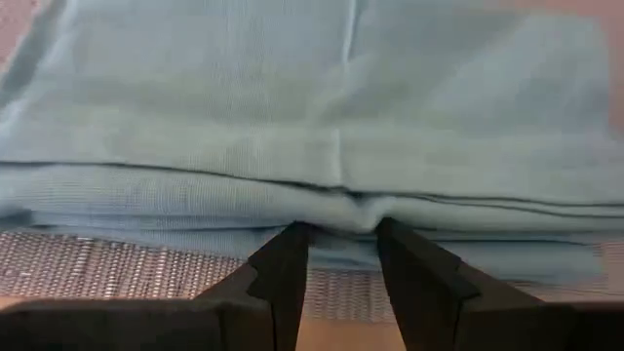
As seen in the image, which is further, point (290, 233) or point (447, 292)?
point (290, 233)

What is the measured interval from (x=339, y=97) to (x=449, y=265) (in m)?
0.09

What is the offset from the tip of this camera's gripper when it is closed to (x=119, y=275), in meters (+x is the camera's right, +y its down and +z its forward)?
(-0.079, 0.015, 0.002)

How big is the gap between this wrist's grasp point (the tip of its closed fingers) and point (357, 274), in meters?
0.02

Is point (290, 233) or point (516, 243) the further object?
point (516, 243)

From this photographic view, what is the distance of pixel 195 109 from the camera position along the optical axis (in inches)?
5.20

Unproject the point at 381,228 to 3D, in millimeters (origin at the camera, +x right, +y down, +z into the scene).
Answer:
(21, 16, 101)

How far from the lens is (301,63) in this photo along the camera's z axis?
0.477 ft

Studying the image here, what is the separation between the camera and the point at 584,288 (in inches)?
5.03

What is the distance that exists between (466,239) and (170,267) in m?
0.11

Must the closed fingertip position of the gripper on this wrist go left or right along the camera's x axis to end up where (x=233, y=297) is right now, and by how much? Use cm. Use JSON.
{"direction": "left", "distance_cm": 2.5}

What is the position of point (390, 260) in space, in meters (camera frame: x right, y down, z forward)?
(0.022, 0.024, 0.093)

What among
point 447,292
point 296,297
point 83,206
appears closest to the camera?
point 447,292

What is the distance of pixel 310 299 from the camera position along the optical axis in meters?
0.12

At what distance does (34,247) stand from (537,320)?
0.15 metres

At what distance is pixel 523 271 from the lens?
0.12 m

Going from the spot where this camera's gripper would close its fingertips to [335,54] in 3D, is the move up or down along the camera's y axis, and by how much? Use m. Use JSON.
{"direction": "up", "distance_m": 0.078}

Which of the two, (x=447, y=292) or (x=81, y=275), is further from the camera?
(x=81, y=275)

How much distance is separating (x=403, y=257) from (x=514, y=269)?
66 mm

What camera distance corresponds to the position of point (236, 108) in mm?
133

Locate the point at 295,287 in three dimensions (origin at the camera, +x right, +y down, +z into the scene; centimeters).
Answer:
(-0.5, 2.7, 8.0)

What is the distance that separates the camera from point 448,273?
0.222ft

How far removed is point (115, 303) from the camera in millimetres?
35

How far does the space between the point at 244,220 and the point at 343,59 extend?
0.09 metres

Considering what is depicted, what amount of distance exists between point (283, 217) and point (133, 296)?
5.8 cm

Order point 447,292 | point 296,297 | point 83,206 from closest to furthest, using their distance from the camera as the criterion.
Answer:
point 447,292
point 296,297
point 83,206

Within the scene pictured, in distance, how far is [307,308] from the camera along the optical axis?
11.5 centimetres
